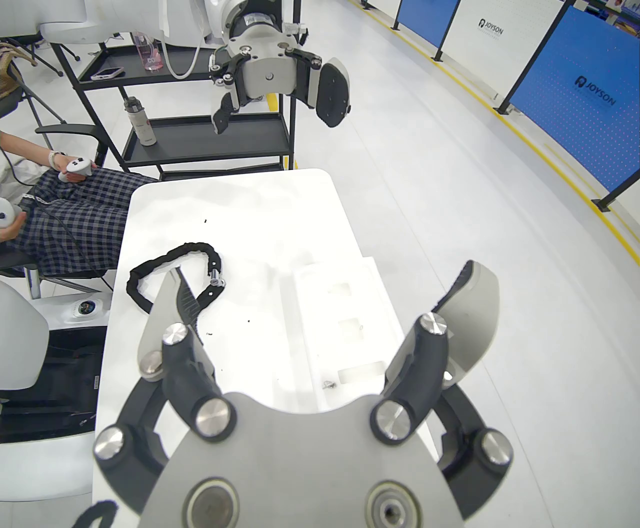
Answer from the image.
Between point (x=403, y=88) and point (x=73, y=426), what's closest to the camera? Answer: point (x=73, y=426)
Point (x=383, y=115) nearer to the lens than point (x=442, y=328)? (yes/no) Answer: no
If you stretched a string from point (x=73, y=426) straight to point (x=90, y=166), how long would it be? I need it in cm. Digits only. Answer: 76.9
Estimate depth: point (x=110, y=246). I need it in cm. Digits only. Answer: 68.3
Depth reading at point (x=233, y=225)? I need it in cm. Digits only. Answer: 64.7
Measure the straight-line distance from point (x=403, y=88) to point (x=442, y=328). I need it in cm. Digits only. Answer: 344.3
How far from the camera would you say point (x=90, y=166) is? I need it in cm. Digits only. Answer: 69.1
